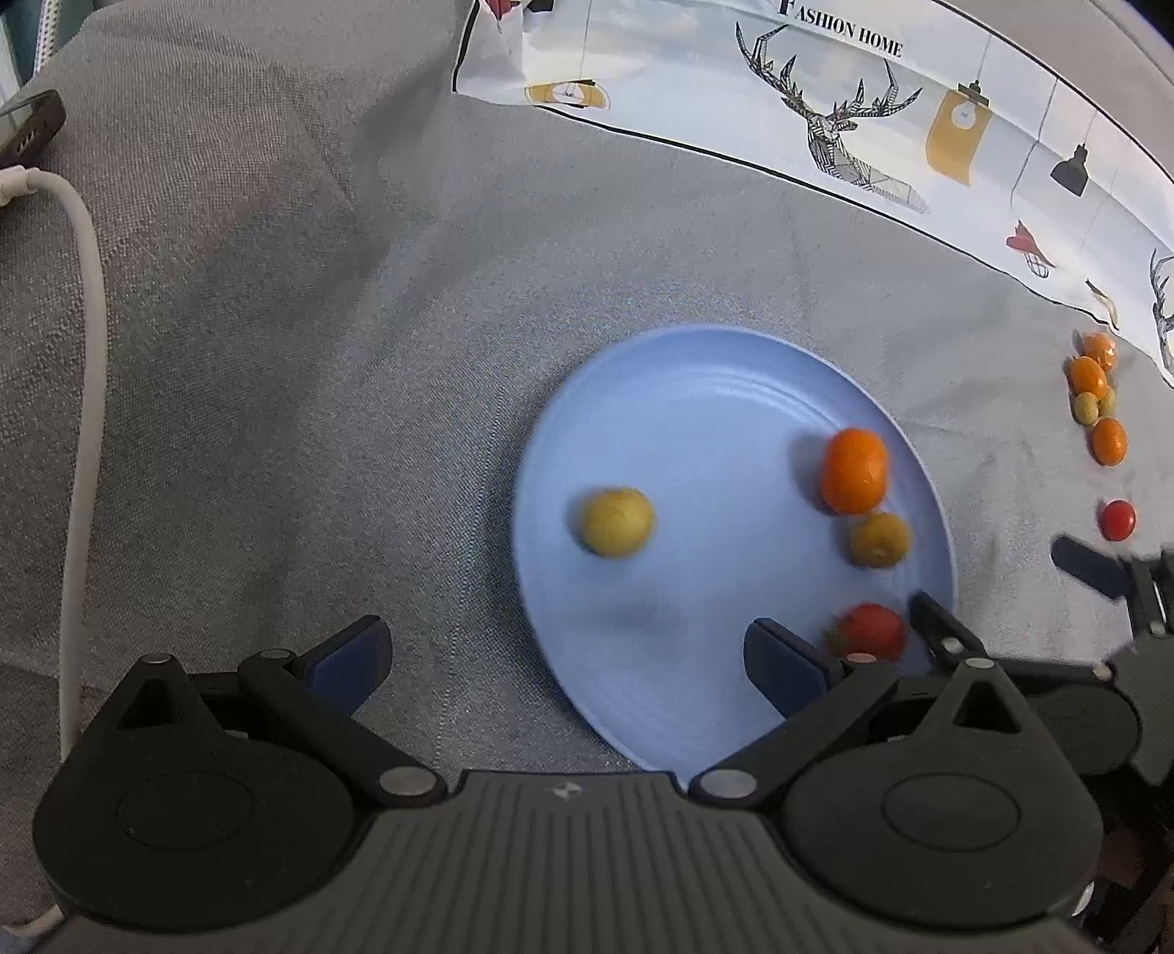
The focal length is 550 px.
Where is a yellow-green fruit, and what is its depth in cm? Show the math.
Pixel: (617, 522)
Edge pixels: (571, 523), (656, 523)
Span in the image = 656 - 571 = 85 px
True span: about 3.1 cm
Distance from the camera = focal length * true span / span in the image = 550 * 3.1 / 85 = 20.1 cm
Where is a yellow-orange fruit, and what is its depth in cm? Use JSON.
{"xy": [879, 540], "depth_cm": 20.5}
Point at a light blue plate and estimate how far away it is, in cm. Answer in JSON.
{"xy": [698, 382], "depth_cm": 23.6}
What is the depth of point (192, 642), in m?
0.133
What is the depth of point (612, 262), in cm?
27.6
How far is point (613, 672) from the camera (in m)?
0.184
